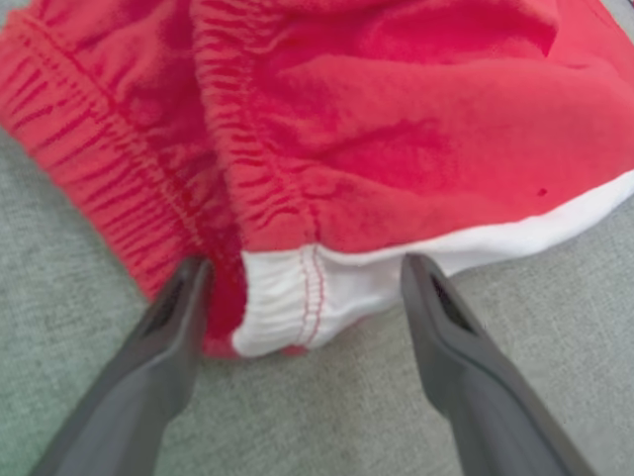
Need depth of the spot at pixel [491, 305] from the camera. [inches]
5.5 inches.
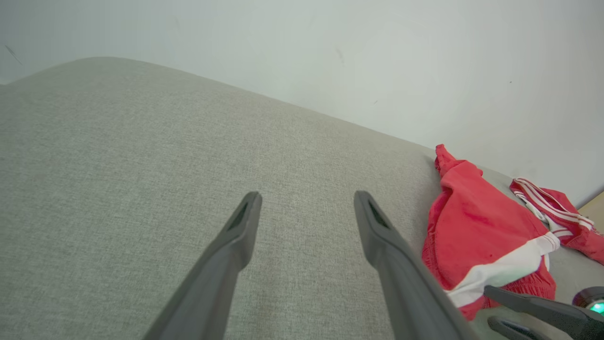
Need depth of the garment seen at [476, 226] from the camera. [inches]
8.5 inches.
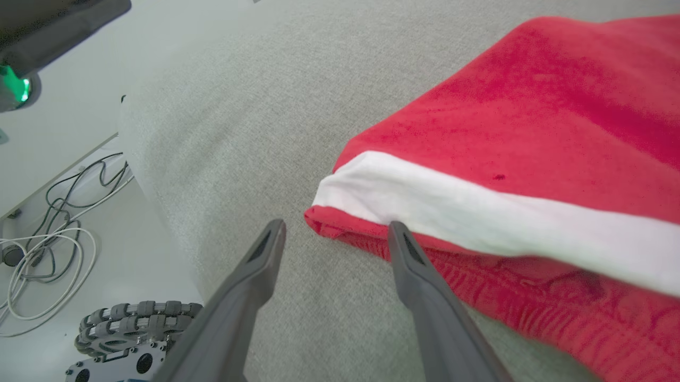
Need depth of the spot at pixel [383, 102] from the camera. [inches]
6.7 inches.
